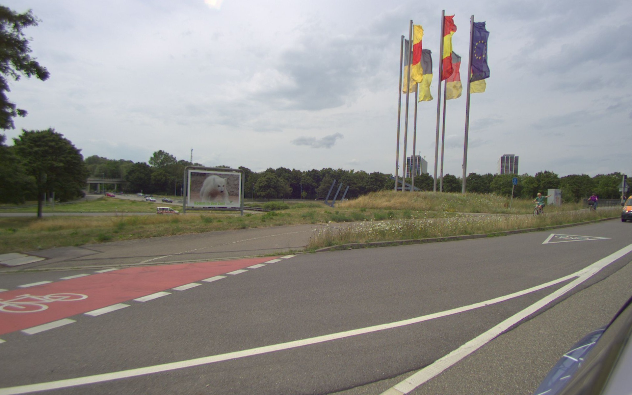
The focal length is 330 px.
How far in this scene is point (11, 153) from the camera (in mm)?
42417

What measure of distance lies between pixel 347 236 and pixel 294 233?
2799 mm

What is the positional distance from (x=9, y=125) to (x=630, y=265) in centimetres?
2127

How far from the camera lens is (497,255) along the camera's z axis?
28.0 ft

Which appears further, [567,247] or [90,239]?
[90,239]

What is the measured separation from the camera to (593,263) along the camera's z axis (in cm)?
734

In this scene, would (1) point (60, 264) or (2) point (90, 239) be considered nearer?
(1) point (60, 264)

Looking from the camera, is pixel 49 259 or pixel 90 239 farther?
pixel 90 239

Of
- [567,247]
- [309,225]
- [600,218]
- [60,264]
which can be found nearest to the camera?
[60,264]

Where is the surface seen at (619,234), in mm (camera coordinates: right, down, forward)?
(12673, 1596, 13433)

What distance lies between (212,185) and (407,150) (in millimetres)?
27536

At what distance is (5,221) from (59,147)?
12309 mm

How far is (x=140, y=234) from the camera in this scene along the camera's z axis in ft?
37.9

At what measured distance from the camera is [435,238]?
11.7 metres

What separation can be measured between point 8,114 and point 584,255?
70.0 feet

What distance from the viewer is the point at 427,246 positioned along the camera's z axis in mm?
10461

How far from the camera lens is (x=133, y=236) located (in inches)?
445

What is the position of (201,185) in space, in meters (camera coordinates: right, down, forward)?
(-15.72, -1.18, 46.69)

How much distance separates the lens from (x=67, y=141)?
5512 centimetres

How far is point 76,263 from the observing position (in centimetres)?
812

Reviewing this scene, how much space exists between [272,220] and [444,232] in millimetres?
8013

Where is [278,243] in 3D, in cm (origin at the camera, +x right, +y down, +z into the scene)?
(-109, 158, 1091)

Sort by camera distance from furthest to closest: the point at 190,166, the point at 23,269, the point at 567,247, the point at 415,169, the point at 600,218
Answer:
the point at 190,166 → the point at 415,169 → the point at 600,218 → the point at 567,247 → the point at 23,269
